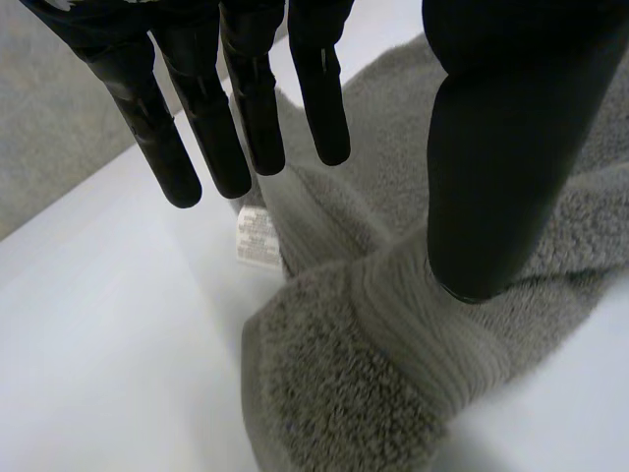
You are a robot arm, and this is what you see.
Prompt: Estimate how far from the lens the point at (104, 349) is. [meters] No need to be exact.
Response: ~0.28 metres

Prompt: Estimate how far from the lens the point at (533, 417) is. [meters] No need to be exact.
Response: ~0.15 metres

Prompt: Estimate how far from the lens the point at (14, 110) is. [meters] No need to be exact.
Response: ~0.50 metres

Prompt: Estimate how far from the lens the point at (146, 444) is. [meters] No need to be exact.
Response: ~0.21 metres

